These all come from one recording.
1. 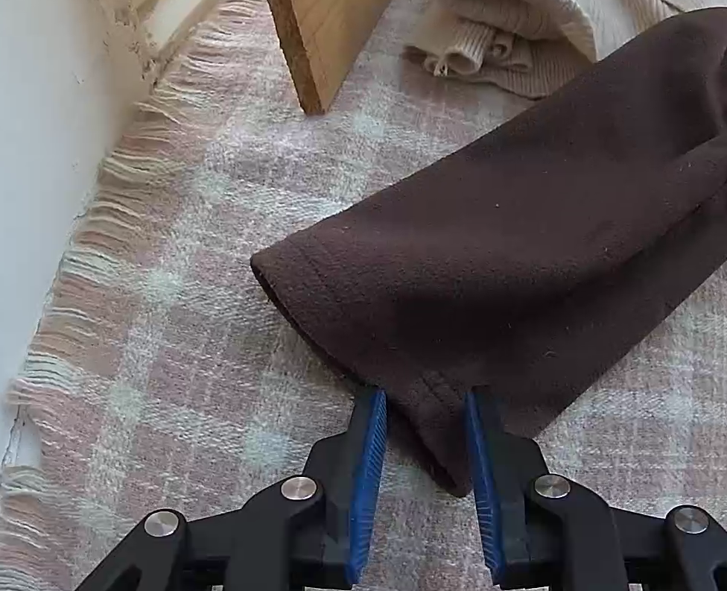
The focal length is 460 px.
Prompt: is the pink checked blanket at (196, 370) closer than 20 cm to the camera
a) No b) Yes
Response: b

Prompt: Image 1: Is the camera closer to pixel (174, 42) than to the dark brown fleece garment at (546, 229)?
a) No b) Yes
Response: a

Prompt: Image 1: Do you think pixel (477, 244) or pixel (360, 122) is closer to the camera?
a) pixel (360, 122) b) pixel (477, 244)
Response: b

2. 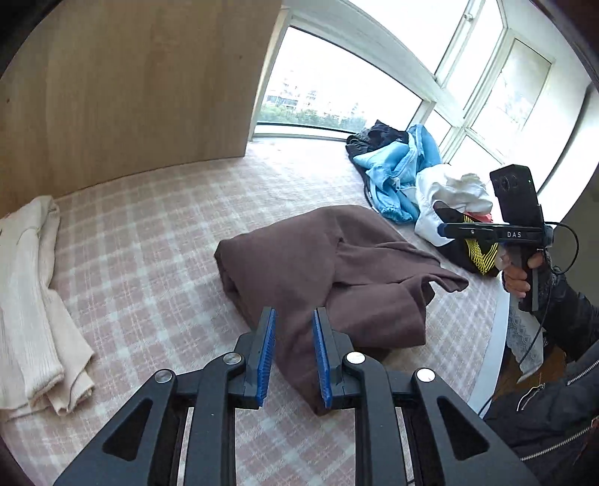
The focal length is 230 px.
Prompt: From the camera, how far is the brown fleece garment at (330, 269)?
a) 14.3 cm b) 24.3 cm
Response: b

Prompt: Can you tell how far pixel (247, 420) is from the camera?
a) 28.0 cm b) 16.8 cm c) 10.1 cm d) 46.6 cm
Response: b

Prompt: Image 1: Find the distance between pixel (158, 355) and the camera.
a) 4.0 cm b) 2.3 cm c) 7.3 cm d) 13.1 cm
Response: d

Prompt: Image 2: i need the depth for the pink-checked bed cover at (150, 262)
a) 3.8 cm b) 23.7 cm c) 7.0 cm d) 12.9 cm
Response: b

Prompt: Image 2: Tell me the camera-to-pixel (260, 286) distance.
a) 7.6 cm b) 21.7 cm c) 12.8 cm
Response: b

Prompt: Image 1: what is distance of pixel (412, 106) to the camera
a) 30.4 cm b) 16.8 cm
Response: b

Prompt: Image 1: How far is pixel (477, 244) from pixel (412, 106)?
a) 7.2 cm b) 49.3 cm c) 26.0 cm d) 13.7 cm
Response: a

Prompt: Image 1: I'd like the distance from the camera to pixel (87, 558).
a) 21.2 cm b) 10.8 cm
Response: b

